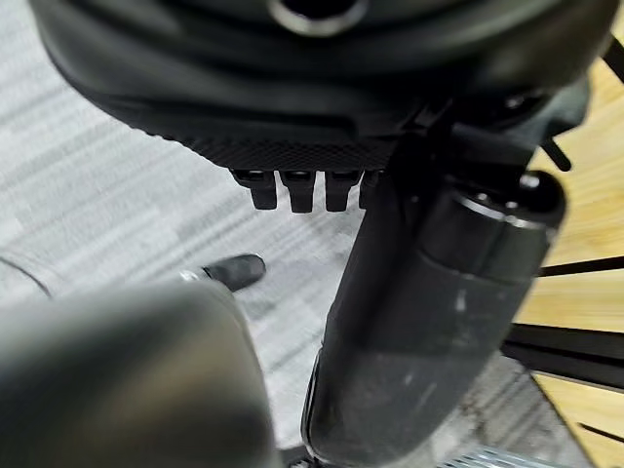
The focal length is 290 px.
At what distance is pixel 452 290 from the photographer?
5.0 cm

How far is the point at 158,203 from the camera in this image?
59.3 cm

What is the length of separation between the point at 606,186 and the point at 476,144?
331mm

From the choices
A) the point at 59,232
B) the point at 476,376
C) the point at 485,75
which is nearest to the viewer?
the point at 485,75

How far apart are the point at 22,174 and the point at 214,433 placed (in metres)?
0.749

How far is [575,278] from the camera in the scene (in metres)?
0.374

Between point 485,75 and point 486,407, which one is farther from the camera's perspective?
point 486,407

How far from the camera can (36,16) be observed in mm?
44

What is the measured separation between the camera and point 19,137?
593 millimetres

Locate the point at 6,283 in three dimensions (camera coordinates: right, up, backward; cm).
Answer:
(-59.4, -6.8, -53.7)

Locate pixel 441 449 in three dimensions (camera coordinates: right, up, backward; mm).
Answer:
(225, -402, -586)

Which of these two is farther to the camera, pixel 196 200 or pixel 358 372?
pixel 196 200

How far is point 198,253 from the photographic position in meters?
0.582

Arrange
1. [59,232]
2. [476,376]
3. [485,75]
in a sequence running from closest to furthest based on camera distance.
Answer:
[485,75], [476,376], [59,232]

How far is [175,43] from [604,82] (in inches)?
12.64

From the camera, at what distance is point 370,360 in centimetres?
6.4

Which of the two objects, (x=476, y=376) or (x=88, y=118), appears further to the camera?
(x=88, y=118)

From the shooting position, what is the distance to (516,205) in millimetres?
46

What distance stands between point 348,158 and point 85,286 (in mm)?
669

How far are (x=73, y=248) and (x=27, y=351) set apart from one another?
544 mm

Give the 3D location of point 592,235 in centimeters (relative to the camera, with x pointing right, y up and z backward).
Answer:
(28.5, 1.2, -31.8)

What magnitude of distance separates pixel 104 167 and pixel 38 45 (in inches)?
13.93

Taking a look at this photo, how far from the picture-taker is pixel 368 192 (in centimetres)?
11.6
